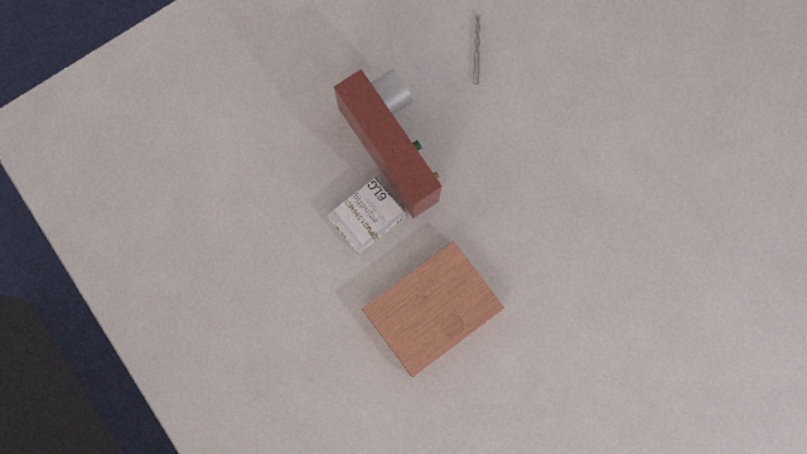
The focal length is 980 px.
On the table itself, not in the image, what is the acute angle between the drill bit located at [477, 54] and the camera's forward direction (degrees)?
2°
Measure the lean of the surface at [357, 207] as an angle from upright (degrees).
90°
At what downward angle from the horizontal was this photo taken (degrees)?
81°
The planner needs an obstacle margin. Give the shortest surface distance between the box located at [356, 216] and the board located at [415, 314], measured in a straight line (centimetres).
5 cm
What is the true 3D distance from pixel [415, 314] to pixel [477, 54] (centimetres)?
27 cm
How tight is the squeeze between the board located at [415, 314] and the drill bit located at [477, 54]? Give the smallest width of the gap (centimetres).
16 cm
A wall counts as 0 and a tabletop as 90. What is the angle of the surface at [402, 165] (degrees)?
90°
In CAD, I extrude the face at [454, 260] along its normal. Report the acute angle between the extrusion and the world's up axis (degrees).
0°
